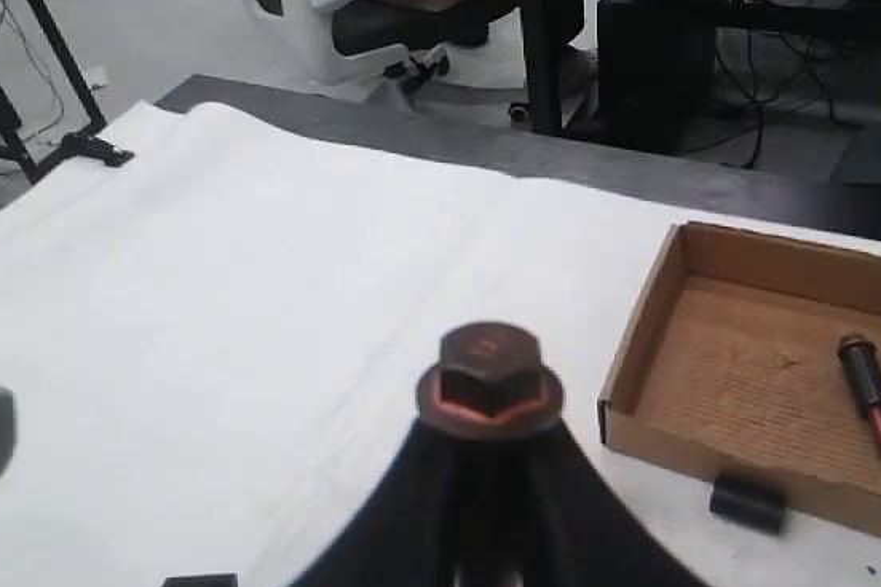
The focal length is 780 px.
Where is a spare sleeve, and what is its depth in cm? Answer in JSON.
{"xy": [752, 503], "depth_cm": 38.3}
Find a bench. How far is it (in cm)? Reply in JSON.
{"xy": [216, 275], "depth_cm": 57.5}
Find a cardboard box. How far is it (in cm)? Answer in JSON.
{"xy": [773, 249], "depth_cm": 48.5}
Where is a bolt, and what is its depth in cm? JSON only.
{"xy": [489, 383], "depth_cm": 10.1}
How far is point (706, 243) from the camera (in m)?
0.503
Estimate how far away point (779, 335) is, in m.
0.475
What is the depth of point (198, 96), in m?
0.773
